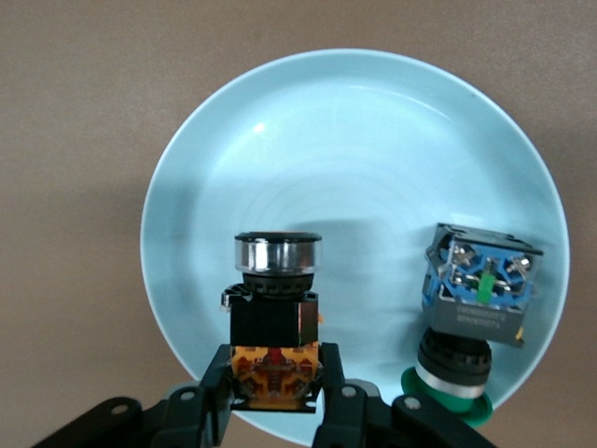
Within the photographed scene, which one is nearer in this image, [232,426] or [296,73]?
[296,73]

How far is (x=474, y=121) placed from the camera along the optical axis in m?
0.14

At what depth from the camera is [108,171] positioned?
18.8 centimetres

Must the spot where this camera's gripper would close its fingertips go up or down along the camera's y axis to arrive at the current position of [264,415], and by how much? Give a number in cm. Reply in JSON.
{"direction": "down", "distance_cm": 3.6}

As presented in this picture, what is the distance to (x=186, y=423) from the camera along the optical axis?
0.324 ft

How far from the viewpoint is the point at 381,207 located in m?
0.16

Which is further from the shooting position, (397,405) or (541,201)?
(541,201)

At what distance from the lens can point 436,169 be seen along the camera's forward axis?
0.15 metres

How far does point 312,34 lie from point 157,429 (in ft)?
0.52

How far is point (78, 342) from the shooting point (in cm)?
22.2

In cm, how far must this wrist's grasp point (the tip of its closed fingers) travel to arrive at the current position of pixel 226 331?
4.2

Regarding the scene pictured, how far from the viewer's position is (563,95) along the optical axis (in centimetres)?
14.3

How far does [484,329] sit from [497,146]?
72 mm

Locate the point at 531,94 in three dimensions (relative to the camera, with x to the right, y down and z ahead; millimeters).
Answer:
(93, -54, 145)

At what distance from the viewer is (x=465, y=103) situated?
5.39 inches

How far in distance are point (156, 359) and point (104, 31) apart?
0.582ft

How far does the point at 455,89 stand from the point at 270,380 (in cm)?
12.7

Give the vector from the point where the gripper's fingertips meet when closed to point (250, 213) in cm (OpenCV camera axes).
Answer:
(-1.4, -6.9, 1.1)

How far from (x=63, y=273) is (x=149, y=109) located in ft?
0.37

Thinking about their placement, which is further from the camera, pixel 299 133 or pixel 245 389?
pixel 299 133

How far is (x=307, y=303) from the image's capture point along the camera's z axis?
132 millimetres

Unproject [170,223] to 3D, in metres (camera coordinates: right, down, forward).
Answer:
(-0.064, -0.002, 0.175)

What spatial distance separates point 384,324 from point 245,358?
0.246 feet

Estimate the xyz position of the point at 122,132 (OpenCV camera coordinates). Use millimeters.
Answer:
(-90, -48, 181)

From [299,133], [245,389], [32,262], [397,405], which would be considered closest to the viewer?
[397,405]

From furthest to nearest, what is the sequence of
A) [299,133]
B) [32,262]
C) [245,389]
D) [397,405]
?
[32,262]
[299,133]
[245,389]
[397,405]

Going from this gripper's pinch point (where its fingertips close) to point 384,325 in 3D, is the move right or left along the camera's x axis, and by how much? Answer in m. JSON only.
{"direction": "right", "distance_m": 0.051}
